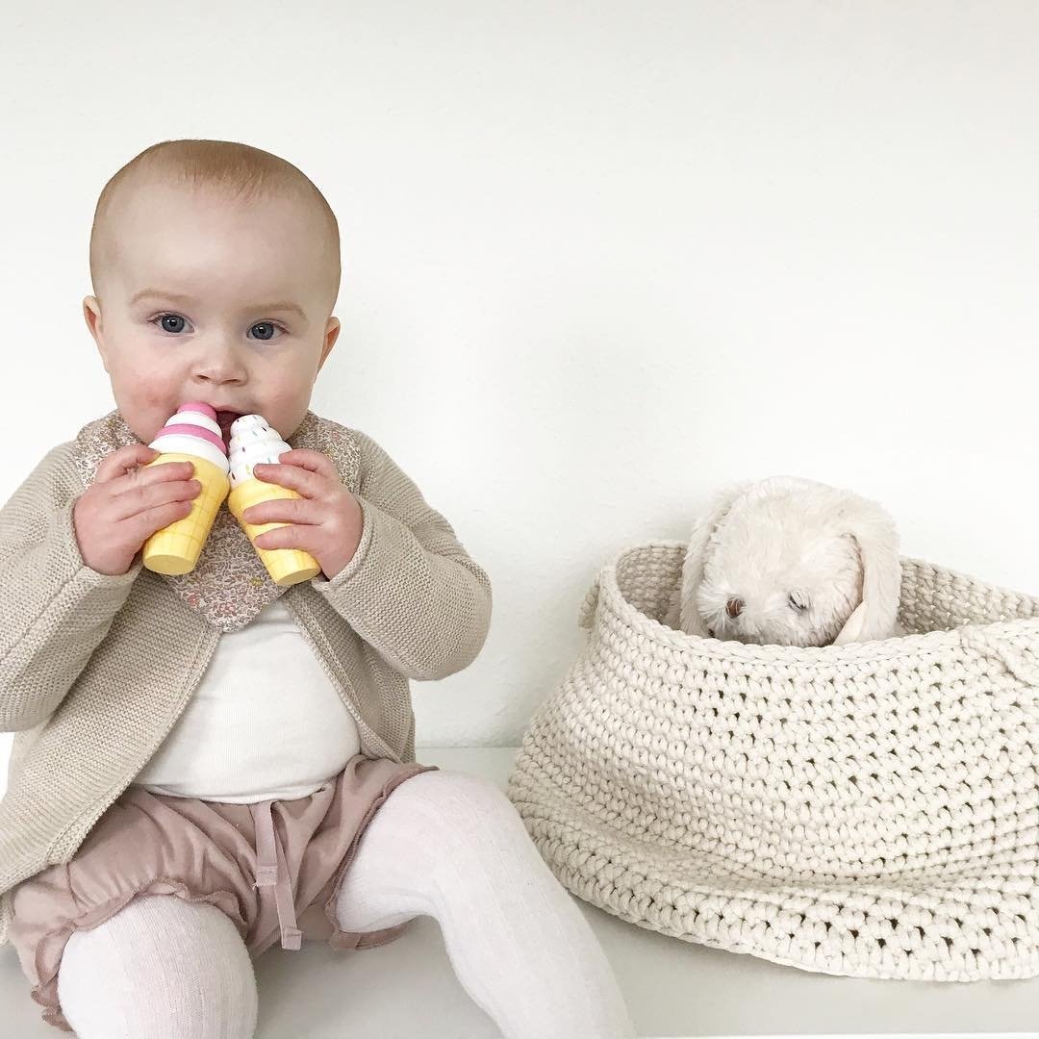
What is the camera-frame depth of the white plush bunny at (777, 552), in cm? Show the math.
Opposite edges: (681, 568), (901, 568)
Physical size across the view ≈ 21.1 cm
Size in the image = 901 - 681 = 220 px
Focal length ≈ 1060 px
Distance = focal length · physical size / size in the image = 1060 · 21.1 / 220 = 101.7 cm
